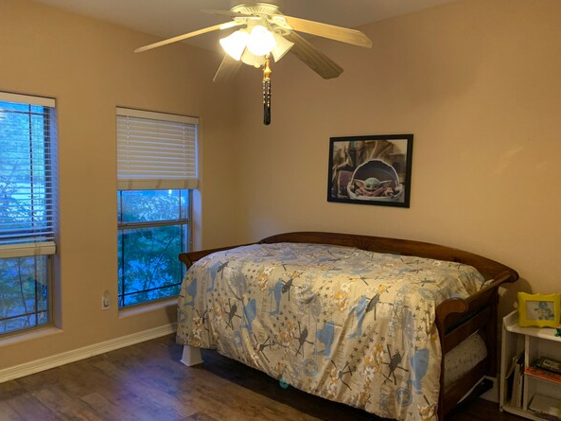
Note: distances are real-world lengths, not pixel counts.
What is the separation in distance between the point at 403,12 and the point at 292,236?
1887mm

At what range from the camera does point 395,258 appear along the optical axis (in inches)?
114

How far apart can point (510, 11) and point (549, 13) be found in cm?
21

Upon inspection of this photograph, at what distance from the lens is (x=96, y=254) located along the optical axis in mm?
3354

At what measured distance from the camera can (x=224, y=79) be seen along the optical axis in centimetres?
269

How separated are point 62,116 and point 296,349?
2240 mm

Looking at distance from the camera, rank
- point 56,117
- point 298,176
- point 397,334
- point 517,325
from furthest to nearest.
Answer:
point 298,176
point 56,117
point 517,325
point 397,334

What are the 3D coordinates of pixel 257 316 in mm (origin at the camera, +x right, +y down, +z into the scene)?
(-136, 634, 2660)

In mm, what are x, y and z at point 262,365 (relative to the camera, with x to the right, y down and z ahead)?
(-107, 924, 2646)

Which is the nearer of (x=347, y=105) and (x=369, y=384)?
(x=369, y=384)

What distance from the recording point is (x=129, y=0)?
9.52ft

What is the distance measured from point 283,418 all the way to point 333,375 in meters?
0.43

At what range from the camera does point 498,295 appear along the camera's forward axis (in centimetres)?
277

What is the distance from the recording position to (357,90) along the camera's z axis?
134 inches

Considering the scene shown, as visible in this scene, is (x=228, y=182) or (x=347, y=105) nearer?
(x=347, y=105)

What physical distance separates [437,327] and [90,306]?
252 cm

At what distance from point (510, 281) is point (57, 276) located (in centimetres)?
303

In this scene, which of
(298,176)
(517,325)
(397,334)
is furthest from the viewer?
(298,176)

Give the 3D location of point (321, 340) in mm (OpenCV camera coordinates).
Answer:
(216, 691, 2373)

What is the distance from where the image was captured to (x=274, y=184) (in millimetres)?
4009

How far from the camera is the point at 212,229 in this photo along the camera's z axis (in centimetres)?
415

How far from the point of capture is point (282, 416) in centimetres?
250
